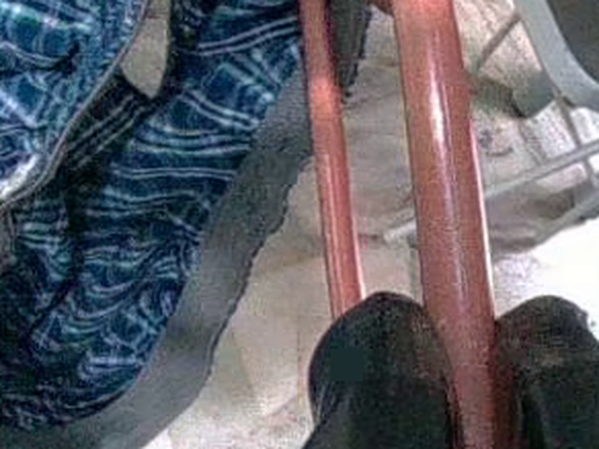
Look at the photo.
The spot at pixel x=425, y=240 is at a depth of 0.097 meters.
The camera is separated from the spot at pixel x=466, y=365 by 0.089 meters.
Of the spot at pixel x=440, y=37 and the spot at pixel x=507, y=411, the more remote from the camera is the spot at pixel x=440, y=37.
The distance from the camera to the spot at pixel x=429, y=249 comes out to 0.096 meters.
